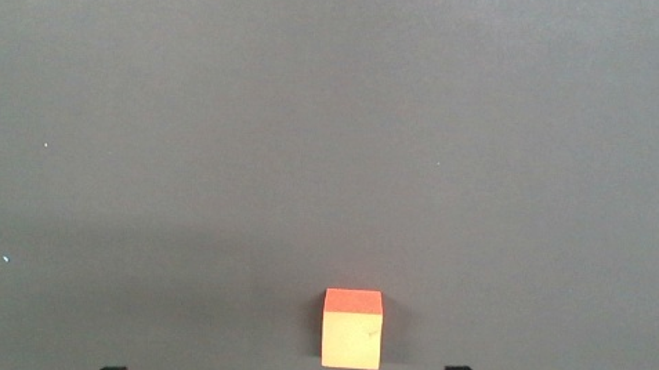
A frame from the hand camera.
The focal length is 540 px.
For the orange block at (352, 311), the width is 60 millimeters.
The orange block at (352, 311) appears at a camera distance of 566 millimeters.
